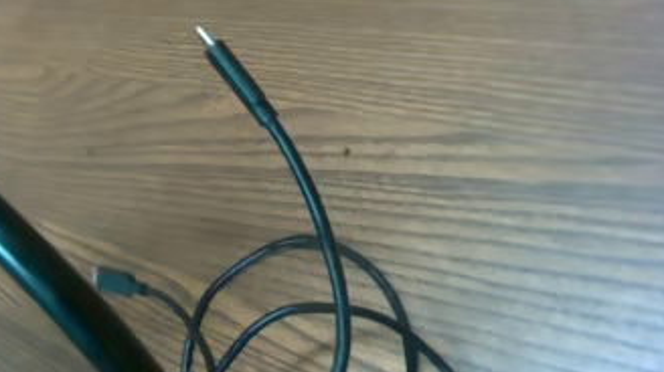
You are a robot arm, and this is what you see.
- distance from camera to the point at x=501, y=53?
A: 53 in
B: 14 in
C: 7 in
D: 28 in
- B
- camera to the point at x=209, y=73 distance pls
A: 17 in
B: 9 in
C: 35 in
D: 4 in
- A
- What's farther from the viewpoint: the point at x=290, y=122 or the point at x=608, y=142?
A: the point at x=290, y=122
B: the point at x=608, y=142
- A
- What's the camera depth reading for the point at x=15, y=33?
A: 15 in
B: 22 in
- B
